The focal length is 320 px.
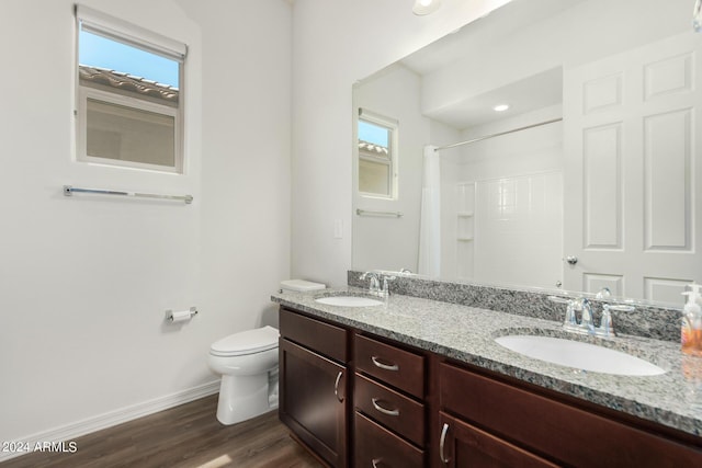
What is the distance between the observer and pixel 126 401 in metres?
1.95

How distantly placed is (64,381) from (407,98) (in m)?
2.47

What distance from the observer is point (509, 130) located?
1.34 meters

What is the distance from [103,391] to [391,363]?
184 centimetres

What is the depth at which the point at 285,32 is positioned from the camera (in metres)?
2.69

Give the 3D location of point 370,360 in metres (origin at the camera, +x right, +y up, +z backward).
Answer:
(0.07, -0.47, -1.18)

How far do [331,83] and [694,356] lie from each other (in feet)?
7.48

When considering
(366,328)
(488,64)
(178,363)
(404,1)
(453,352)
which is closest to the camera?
(453,352)

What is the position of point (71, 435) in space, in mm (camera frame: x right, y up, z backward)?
(-1539, -1113, -1761)

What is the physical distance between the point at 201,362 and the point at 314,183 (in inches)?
59.9

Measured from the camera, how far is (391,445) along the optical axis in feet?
3.55

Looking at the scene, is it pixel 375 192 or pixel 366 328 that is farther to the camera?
pixel 375 192

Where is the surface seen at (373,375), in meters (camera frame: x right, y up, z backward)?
(0.08, -0.52, -1.17)

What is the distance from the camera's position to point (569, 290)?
117cm

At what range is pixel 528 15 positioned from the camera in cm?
130

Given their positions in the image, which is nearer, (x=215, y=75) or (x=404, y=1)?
(x=404, y=1)

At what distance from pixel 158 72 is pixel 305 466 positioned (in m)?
2.53

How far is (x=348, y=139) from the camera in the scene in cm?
217

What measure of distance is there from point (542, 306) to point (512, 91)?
0.88 m

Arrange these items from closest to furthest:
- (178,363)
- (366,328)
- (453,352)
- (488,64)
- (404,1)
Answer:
(453,352)
(366,328)
(488,64)
(404,1)
(178,363)

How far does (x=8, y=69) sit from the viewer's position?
1609 millimetres

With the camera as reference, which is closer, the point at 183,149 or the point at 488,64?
the point at 488,64

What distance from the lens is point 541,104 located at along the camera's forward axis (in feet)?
4.09
